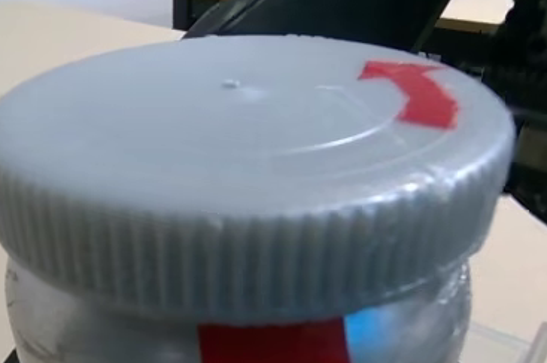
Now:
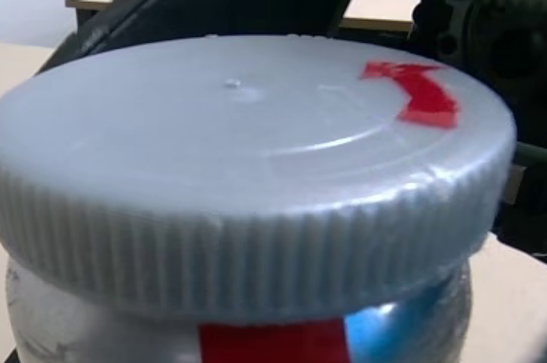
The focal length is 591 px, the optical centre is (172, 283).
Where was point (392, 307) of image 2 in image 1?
on the gripper
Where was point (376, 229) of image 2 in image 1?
on the gripper
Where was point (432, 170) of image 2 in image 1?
on the gripper
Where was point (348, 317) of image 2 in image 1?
on the gripper
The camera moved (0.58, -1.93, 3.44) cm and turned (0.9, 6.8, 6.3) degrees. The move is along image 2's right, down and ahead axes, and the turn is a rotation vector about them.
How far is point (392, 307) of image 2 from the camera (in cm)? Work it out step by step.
In image 1: it moves with the camera, so can't triangulate
Depth by eye: about 5.8 cm
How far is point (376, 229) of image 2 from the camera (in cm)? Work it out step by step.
In image 1: it moves with the camera, so can't triangulate
Depth by eye: about 5.1 cm
